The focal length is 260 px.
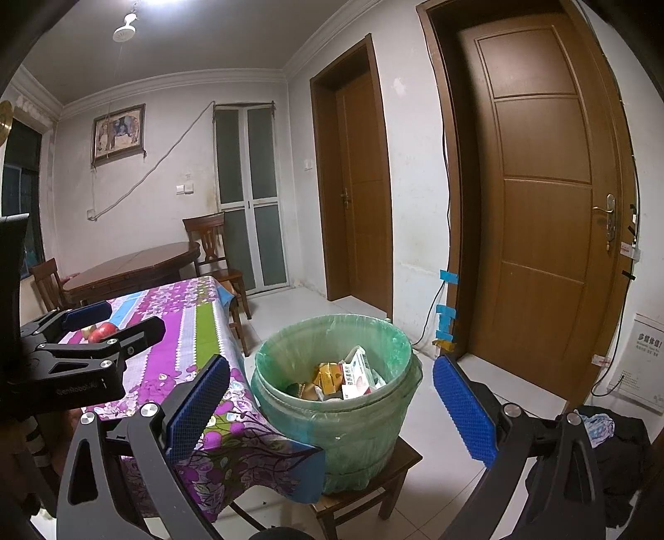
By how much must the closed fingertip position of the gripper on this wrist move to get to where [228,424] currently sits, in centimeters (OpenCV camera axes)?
(-11.0, 11.2, 9.4)

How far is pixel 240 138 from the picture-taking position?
2.156m

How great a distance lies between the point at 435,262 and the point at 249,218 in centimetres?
190.8

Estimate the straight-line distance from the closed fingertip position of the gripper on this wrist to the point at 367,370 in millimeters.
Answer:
316

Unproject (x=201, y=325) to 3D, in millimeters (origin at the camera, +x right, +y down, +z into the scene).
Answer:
(-250, 80, 439)

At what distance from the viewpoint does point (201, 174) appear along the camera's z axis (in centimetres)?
202.7

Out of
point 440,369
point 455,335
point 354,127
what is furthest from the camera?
point 354,127

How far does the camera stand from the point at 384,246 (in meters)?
1.893

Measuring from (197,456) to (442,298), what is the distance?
1.302 m

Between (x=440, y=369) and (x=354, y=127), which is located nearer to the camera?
(x=440, y=369)

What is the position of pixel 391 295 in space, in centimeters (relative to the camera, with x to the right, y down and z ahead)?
(38.9, 7.8, 162.2)

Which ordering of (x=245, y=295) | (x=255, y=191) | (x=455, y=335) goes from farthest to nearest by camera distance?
(x=255, y=191) → (x=245, y=295) → (x=455, y=335)

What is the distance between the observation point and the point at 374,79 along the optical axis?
1206mm

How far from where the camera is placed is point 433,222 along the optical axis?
3.961ft

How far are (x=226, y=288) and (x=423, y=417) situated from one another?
1.373m

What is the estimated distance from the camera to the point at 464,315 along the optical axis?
1.254m

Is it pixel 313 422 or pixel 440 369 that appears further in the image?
pixel 313 422

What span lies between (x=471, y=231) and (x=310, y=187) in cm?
157.1

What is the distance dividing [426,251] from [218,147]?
2.142m

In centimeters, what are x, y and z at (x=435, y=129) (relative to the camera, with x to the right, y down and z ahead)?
(50.8, -75.9, 101.5)

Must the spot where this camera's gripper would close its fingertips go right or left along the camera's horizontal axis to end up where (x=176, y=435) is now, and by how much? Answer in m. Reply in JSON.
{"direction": "left", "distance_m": 0.053}

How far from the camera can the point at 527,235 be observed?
0.941m

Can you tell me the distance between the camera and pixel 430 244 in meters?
1.258

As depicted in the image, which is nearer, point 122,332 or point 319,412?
point 122,332

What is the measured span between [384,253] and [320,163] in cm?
94.2

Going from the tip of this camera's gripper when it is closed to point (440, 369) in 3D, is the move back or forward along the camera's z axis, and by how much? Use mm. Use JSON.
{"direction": "back", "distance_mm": 24}

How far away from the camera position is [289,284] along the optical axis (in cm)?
285.4
